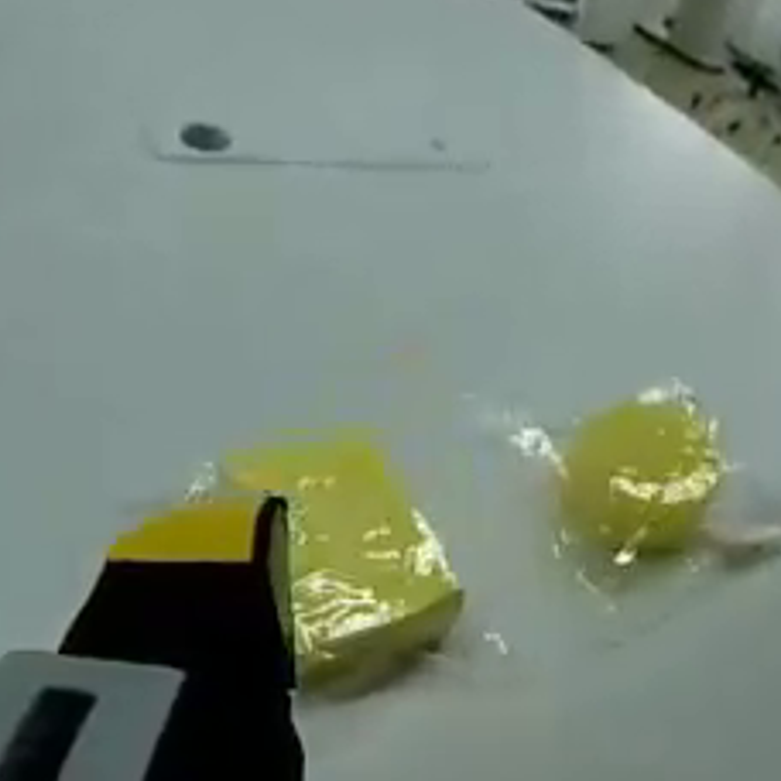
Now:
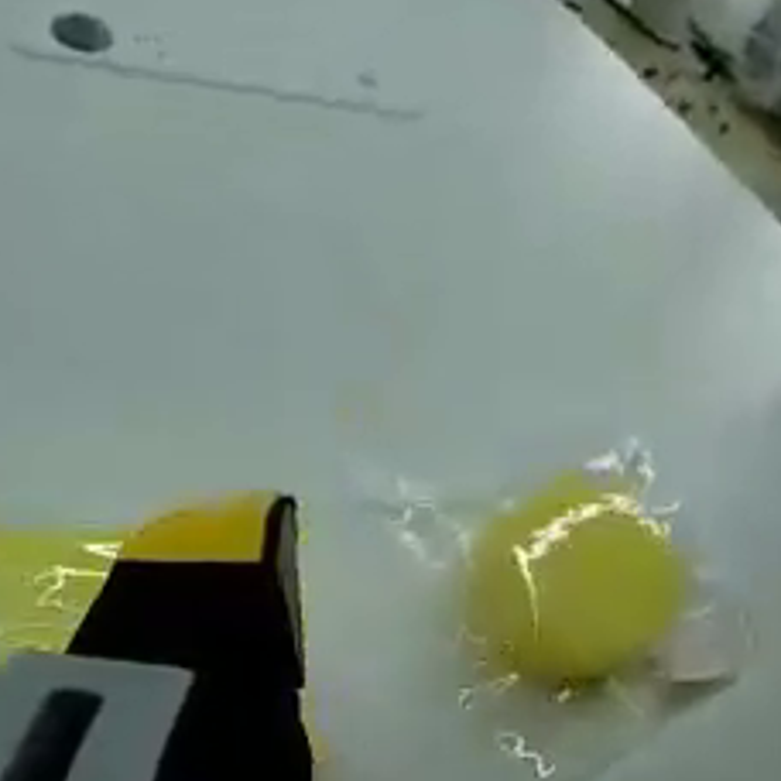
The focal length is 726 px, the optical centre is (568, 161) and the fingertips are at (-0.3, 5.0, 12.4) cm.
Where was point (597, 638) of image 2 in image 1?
[663, 518]
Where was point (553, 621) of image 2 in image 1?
[626, 505]
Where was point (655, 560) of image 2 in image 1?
[705, 461]
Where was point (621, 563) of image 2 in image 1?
[679, 466]
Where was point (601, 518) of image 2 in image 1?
[653, 427]
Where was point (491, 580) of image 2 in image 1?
[578, 478]
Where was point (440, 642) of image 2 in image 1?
[543, 525]
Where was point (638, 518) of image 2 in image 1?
[688, 434]
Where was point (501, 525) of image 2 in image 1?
[584, 443]
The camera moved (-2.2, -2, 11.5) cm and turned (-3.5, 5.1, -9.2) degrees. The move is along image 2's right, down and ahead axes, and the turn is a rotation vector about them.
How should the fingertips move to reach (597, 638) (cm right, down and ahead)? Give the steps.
Same point in image 1: (663, 518)
Lens distortion: too large to triangulate
Depth ~ 21.1 cm
Right of the camera ~ 1.0 cm
Down from the camera ~ 16.5 cm
Offset = (right, down, depth) - fingertips = (1.0, 16.5, 21.1) - (-0.3, 5.0, 12.4) = (1.3, 11.5, 8.7) cm
Would closing now pinch that exact spot? no
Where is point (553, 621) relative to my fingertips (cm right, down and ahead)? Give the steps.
Same point in image 1: (626, 505)
Lens distortion: too large to triangulate
Depth ~ 20.8 cm
Right of the camera ~ -0.5 cm
Down from the camera ~ 15.4 cm
Offset = (right, down, depth) - fingertips = (-0.5, 15.4, 20.8) - (-0.3, 5.0, 12.4) = (-0.2, 10.4, 8.4) cm
Would closing now pinch that exact spot? no
